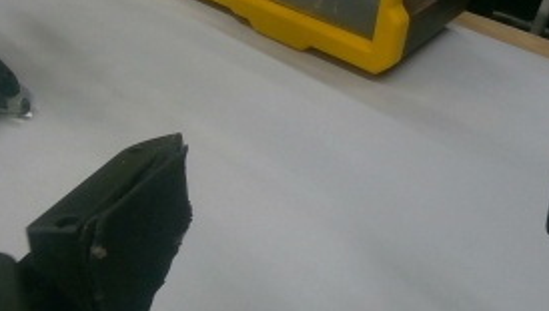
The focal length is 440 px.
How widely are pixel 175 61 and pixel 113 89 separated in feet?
0.167

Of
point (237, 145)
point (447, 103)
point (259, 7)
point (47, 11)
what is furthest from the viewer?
point (47, 11)

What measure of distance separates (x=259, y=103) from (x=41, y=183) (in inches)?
5.08

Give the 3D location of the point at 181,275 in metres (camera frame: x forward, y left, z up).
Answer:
(0.190, 0.038, -0.050)

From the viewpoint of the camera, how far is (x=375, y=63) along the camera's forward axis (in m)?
0.297

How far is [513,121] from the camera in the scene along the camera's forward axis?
0.280 m

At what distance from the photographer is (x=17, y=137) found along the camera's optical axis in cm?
25.5

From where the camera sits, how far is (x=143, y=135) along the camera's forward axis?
0.258 meters

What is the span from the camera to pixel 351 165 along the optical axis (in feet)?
0.802

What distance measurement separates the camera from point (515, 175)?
0.788 feet

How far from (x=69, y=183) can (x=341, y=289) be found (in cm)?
14.3

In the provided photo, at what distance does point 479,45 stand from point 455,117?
0.129 metres

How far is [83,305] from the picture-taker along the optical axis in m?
0.069

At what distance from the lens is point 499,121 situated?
0.918 feet

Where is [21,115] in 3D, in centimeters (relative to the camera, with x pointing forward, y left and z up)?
(26.8, 14.5, 2.4)

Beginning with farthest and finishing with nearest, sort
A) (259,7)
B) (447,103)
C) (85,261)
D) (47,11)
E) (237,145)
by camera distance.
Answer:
(47,11), (259,7), (447,103), (237,145), (85,261)

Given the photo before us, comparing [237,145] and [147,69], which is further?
[147,69]

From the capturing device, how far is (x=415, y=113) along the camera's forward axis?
0.935 feet

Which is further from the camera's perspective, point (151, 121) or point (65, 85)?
point (65, 85)

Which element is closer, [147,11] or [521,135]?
[521,135]

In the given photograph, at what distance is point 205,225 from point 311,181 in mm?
60

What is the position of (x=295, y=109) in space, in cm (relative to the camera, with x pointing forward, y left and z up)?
(28.3, -1.4, 3.0)

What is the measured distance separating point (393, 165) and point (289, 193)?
6.5cm
